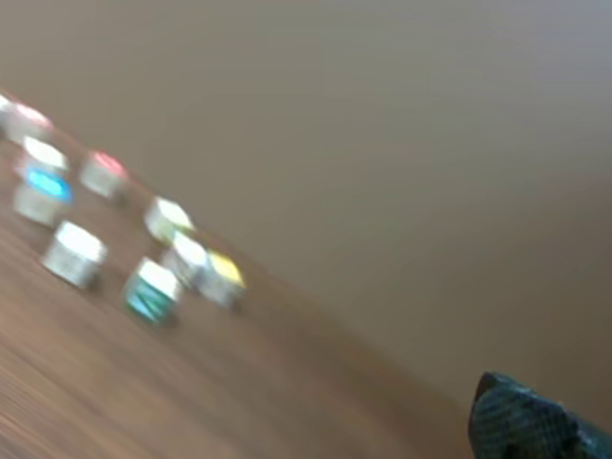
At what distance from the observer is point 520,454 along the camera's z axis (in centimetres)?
8.9

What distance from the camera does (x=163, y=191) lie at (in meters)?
0.632

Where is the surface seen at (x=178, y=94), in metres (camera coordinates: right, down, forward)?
(-0.143, -0.152, 0.590)

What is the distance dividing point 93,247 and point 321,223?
29.9 cm

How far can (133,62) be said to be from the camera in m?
0.578

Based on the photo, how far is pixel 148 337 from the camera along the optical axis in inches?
16.41

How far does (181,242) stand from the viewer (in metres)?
0.508

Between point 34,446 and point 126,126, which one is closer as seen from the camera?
point 34,446

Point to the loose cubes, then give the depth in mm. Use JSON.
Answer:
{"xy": [76, 250], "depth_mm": 390}

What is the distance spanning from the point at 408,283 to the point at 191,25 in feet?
1.253

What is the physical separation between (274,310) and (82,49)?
0.362m

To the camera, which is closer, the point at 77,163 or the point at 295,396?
the point at 295,396

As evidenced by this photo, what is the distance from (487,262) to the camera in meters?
0.654

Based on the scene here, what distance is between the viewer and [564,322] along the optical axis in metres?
0.678

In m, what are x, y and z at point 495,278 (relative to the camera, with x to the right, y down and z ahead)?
(0.208, 0.054, 0.661)

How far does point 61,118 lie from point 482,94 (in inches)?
18.37

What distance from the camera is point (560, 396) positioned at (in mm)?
711

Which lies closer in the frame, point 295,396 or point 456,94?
point 295,396
